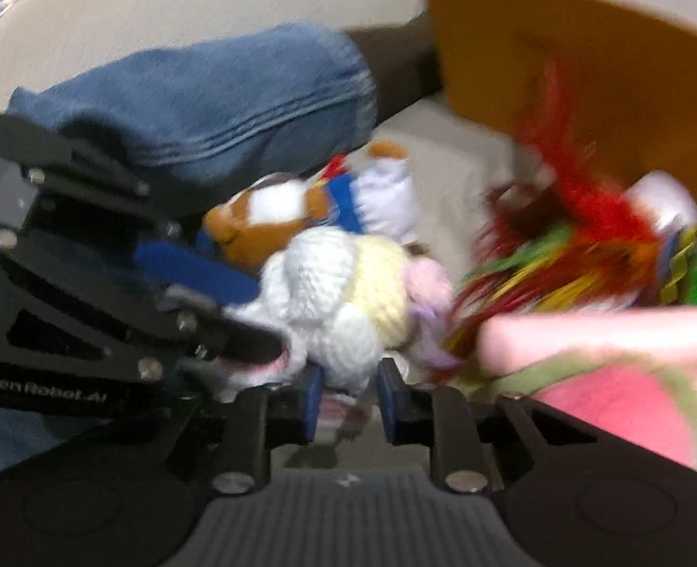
**Question:** distance from camera to the spot at pixel (595, 200) in cm? Number only.
**Answer:** 16.1

**Question:** distance from camera to the spot at pixel (547, 59) in cm? Number only.
**Answer:** 18.0

**Question:** distance from camera to the spot at pixel (364, 53) in cm? Number only.
**Answer:** 27.8

**Question:** distance from camera to the spot at pixel (580, 89) in cm? Number only.
**Answer:** 17.8

**Question:** distance from camera to the spot at pixel (249, 85) in cm? Number only.
**Answer:** 23.1

